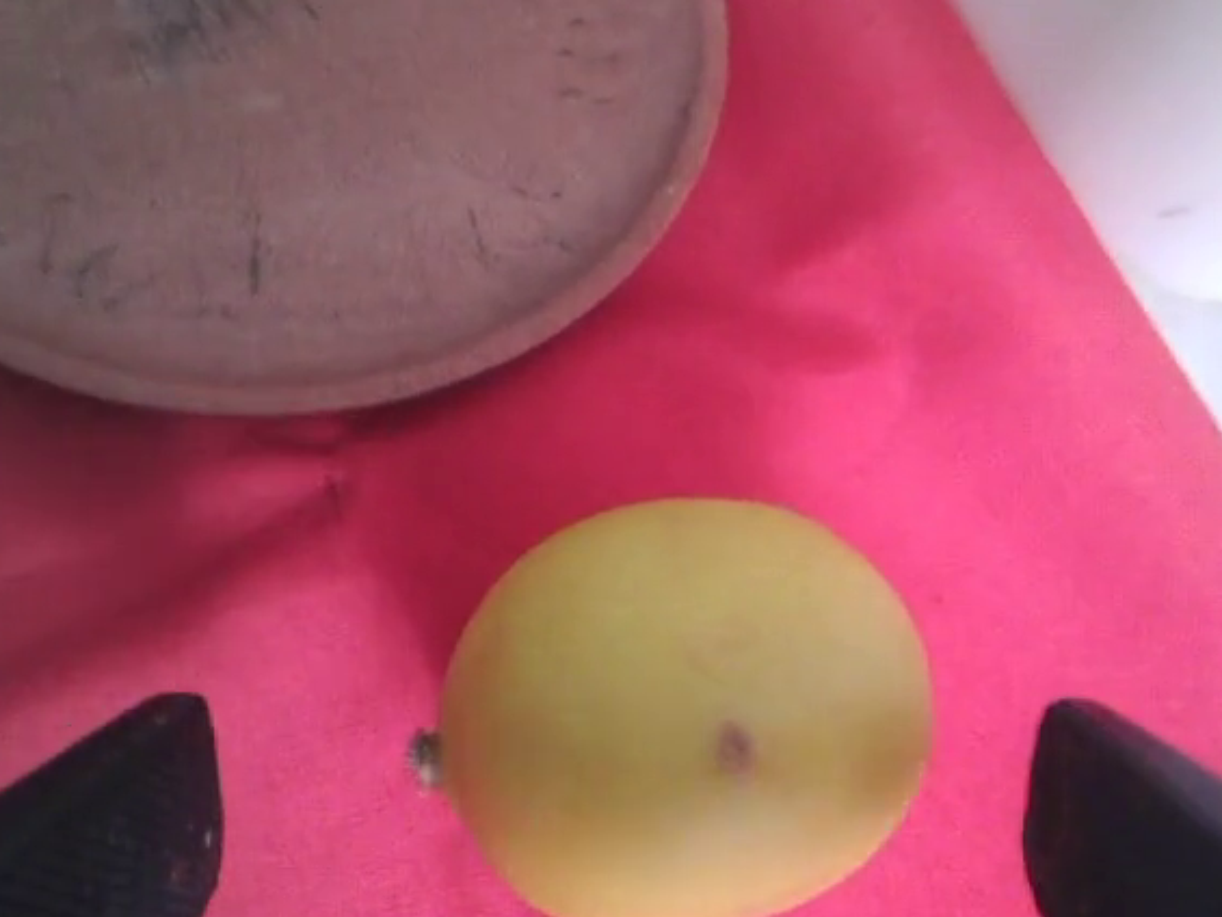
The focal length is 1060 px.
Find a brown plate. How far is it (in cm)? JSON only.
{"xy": [303, 176], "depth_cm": 17.3}
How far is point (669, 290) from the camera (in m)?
0.180
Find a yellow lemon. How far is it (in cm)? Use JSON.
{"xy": [691, 716], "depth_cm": 11.4}
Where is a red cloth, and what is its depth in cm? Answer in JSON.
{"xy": [885, 325], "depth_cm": 18.3}
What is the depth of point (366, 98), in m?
0.180
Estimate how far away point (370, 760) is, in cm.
15.1
